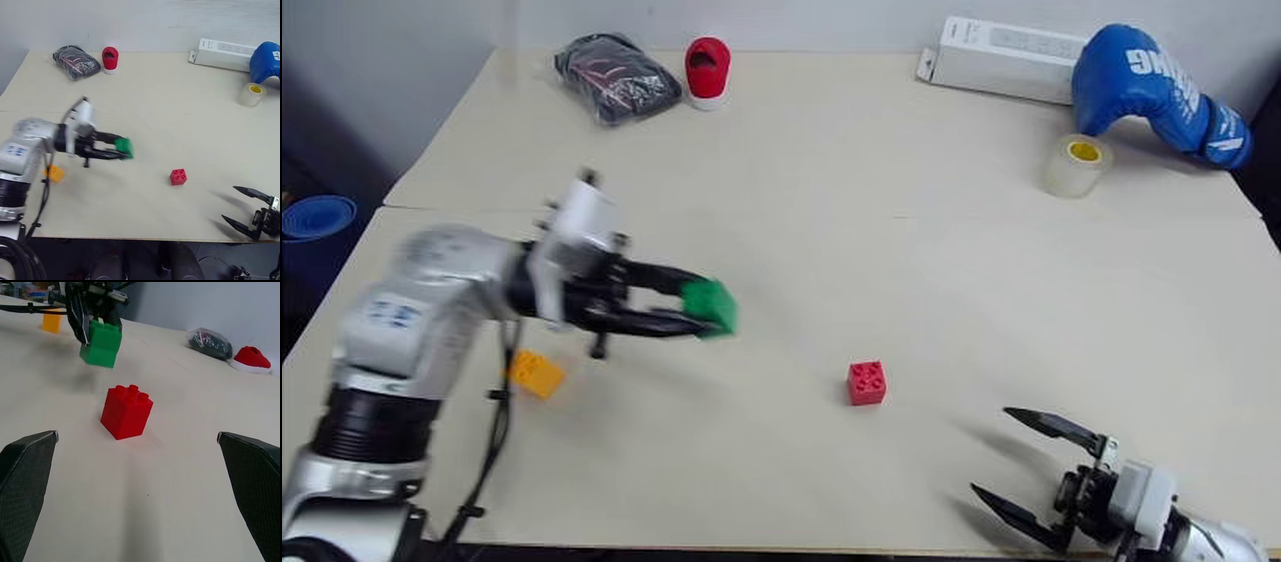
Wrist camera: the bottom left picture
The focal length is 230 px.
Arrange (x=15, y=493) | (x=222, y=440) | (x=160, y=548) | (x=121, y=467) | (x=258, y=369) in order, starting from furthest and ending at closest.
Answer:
(x=258, y=369) > (x=121, y=467) > (x=160, y=548) > (x=222, y=440) > (x=15, y=493)

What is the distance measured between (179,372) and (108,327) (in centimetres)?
24.0

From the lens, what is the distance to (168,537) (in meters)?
0.138

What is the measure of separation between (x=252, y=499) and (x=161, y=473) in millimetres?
110

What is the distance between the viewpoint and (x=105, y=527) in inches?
5.16

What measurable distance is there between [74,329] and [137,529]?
0.192 meters

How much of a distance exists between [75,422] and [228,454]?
5.82 inches

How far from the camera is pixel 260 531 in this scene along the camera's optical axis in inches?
2.88

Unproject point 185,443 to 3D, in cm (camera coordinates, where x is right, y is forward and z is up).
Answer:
(4.4, 23.2, -2.2)

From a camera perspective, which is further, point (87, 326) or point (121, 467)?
point (87, 326)

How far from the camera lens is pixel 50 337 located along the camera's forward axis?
0.398 m

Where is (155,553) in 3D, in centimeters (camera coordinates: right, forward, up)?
(0.8, 12.7, -7.3)

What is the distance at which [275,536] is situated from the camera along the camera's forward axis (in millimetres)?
67

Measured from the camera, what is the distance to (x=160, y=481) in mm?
176

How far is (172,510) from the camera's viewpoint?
156 mm

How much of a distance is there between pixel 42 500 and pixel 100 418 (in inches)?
5.96

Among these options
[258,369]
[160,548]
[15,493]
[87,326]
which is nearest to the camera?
[15,493]

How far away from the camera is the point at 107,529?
13.1cm

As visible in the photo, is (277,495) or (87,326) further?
(87,326)

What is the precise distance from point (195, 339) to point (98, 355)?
558mm

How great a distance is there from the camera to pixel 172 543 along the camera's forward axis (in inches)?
5.33

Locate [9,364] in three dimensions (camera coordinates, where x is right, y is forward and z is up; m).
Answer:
(-0.158, 0.267, 0.070)

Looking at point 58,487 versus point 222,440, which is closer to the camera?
point 222,440
